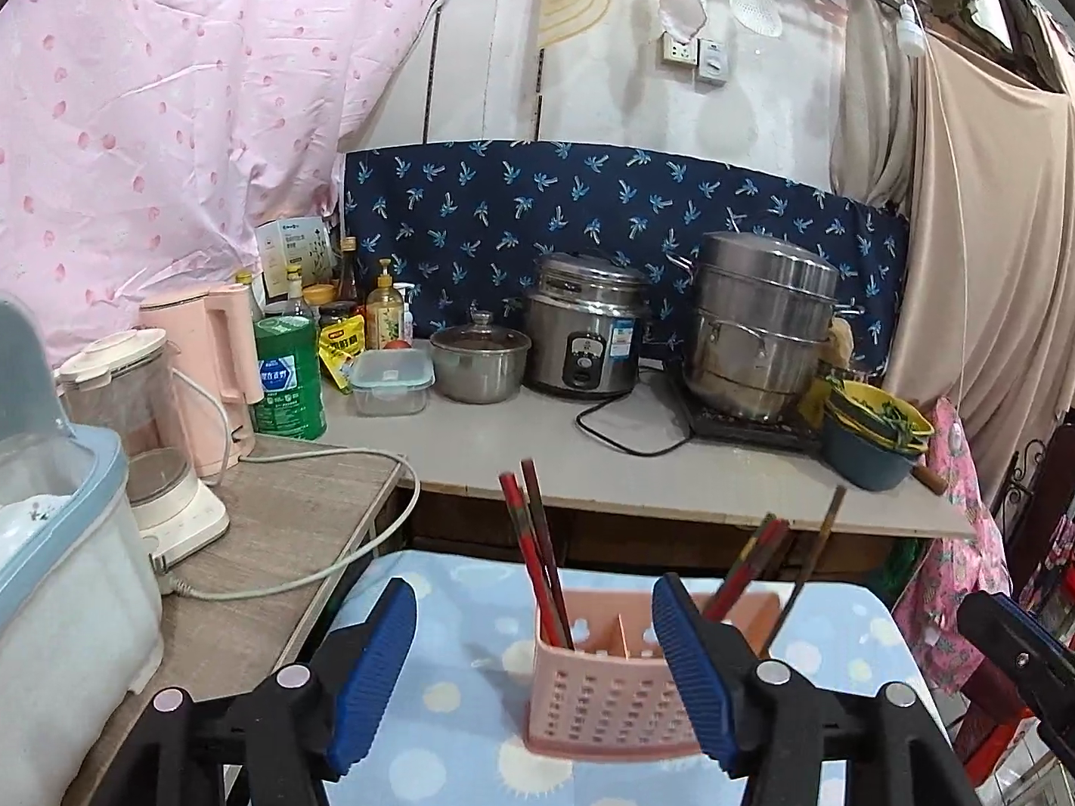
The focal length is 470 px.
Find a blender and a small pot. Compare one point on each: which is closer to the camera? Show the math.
Blender: pixel (137, 376), depth ≈ 33.9 cm
Small pot: pixel (477, 359), depth ≈ 79.8 cm
Compare the depths: 33.9 < 79.8
Closer: blender
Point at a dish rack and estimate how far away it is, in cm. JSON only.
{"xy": [603, 701], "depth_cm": 28.7}
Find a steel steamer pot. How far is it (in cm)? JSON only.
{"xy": [763, 295], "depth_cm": 66.5}
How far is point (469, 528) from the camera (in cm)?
68.6
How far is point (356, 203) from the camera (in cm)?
97.7
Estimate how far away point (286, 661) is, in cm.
32.0
